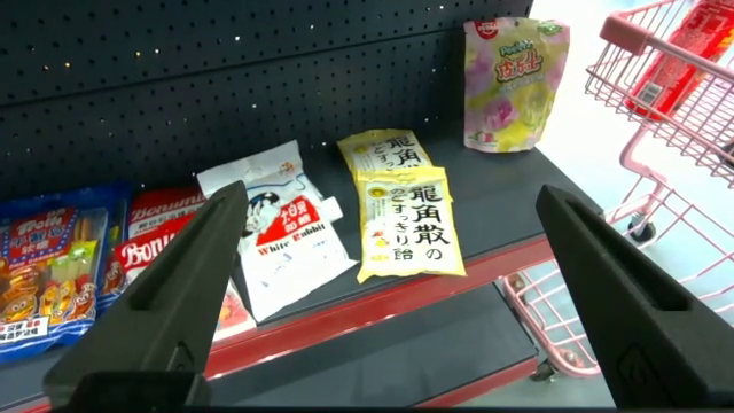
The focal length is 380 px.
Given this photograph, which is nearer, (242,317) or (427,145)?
(242,317)

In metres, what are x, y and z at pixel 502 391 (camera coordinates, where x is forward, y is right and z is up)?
(0.879, 0.315, -0.412)

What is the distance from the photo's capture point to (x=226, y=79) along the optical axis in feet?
1.665

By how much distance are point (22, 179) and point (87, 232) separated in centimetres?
12.4

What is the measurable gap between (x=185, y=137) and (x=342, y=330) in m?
0.353

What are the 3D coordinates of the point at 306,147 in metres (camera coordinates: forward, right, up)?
(0.630, -0.102, 0.113)

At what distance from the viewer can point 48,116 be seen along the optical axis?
18.08 inches

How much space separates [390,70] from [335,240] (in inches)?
11.39

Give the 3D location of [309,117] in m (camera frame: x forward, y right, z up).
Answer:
(0.592, -0.093, 0.154)

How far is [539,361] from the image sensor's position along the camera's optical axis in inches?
32.21

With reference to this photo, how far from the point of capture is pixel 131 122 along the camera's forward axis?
499mm

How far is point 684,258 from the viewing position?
121.1 cm

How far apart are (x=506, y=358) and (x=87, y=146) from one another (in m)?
0.834

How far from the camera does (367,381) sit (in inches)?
30.17

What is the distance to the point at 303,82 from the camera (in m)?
0.548

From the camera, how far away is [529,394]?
88.4 cm

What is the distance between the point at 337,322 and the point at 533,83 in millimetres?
467

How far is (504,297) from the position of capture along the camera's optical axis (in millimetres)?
879

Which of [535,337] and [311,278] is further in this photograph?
[535,337]

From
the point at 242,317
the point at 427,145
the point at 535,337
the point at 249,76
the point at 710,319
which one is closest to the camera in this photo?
the point at 710,319

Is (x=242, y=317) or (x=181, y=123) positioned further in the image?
(x=181, y=123)

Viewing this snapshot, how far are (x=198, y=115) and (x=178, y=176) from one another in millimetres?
111

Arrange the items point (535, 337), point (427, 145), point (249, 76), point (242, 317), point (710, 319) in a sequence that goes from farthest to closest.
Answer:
1. point (535, 337)
2. point (427, 145)
3. point (249, 76)
4. point (242, 317)
5. point (710, 319)
